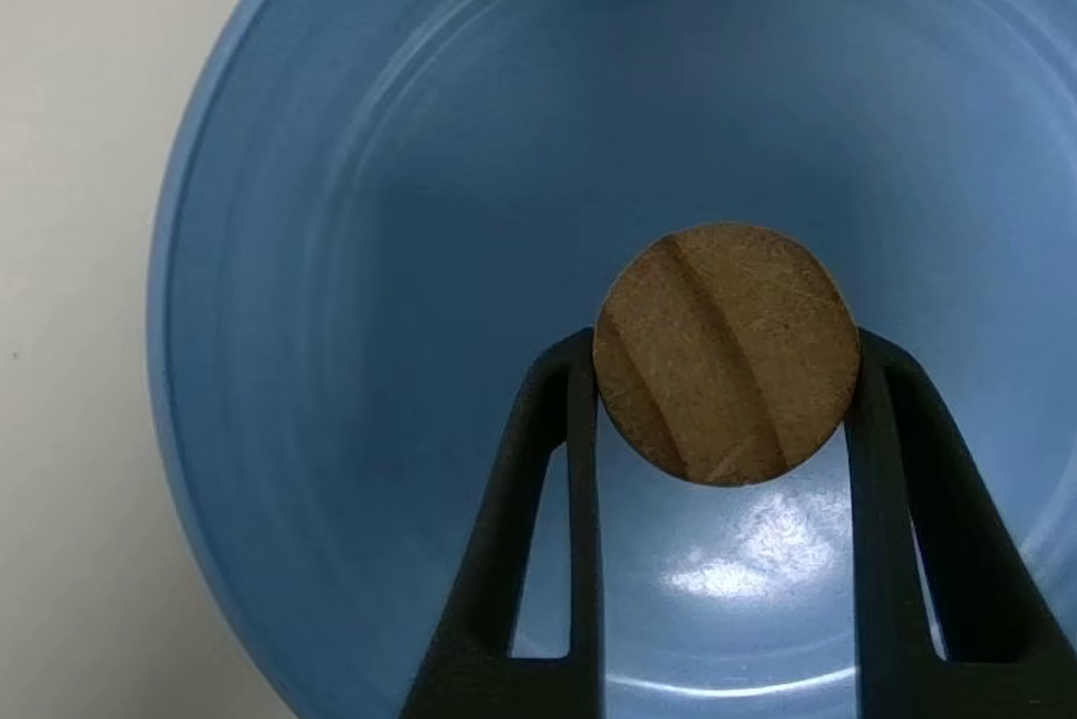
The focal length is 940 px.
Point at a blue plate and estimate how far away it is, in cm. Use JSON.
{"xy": [954, 77], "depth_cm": 16.9}
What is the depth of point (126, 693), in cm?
20.1
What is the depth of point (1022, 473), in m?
0.18
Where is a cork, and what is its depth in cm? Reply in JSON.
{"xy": [723, 340], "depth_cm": 11.4}
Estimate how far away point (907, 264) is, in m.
0.18
